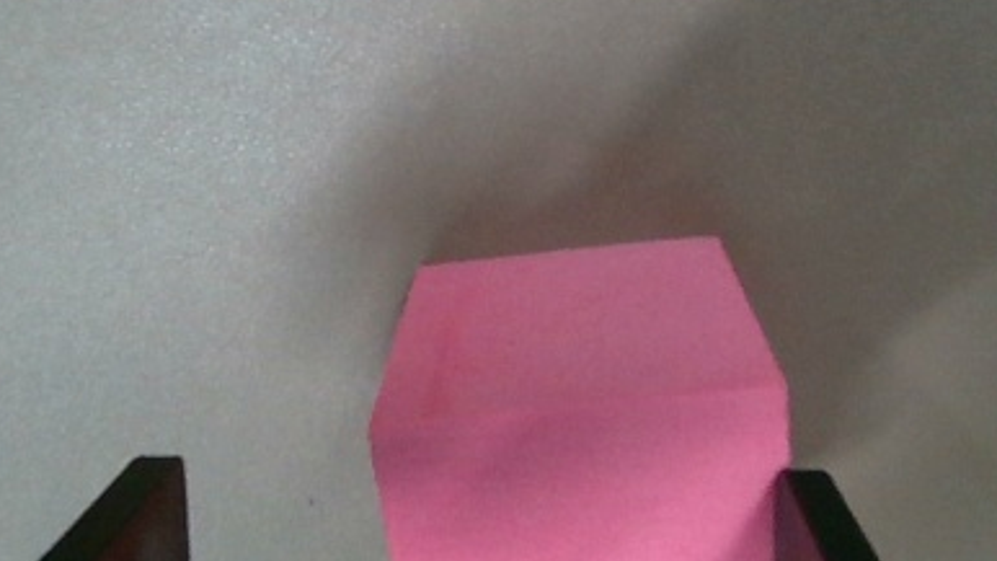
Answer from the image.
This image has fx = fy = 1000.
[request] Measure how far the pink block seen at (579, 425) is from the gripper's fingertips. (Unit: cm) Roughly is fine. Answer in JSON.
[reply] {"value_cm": 4}
